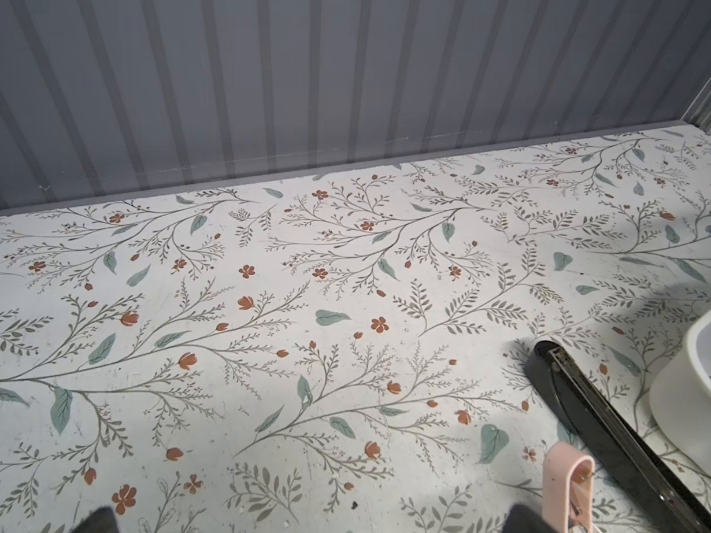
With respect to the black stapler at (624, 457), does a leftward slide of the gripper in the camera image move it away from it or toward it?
Away from it
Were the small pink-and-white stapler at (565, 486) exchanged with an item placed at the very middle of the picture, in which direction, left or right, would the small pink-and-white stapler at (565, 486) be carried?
Left
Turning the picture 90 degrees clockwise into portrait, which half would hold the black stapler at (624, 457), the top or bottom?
Bottom
